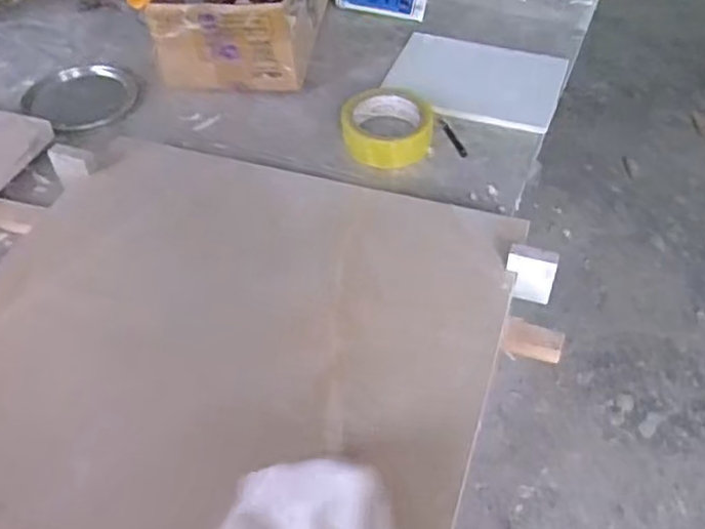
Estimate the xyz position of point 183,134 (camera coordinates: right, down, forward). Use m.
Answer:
(-0.186, -0.144, 0.815)

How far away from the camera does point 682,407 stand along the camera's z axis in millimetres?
1469

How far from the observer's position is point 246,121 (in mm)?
834

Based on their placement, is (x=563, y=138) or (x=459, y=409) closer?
(x=459, y=409)

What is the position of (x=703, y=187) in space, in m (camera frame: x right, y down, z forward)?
(0.915, -0.202, 1.841)

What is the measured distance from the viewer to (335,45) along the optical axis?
3.011ft

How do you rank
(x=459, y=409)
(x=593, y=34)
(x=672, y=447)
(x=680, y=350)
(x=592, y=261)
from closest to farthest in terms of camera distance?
1. (x=459, y=409)
2. (x=672, y=447)
3. (x=680, y=350)
4. (x=592, y=261)
5. (x=593, y=34)

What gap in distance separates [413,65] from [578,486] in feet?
3.02

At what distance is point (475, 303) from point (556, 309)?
1.20 metres

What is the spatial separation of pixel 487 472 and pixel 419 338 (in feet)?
3.07

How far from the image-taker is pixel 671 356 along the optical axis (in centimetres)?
157.6

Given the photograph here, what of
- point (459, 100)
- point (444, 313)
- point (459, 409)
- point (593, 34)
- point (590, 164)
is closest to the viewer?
point (459, 409)

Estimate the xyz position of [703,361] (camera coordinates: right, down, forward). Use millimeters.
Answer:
(768, 212, 1547)

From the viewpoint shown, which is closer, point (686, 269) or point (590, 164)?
point (686, 269)

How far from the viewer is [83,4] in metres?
1.02

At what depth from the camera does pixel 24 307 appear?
604 mm

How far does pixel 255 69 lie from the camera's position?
0.83 metres

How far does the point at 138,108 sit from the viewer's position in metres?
0.84

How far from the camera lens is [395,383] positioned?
54.7 cm

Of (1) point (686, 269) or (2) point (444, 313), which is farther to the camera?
(1) point (686, 269)

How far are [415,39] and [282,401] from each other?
560 millimetres

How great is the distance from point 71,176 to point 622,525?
3.792 feet

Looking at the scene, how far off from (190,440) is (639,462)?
3.838 ft
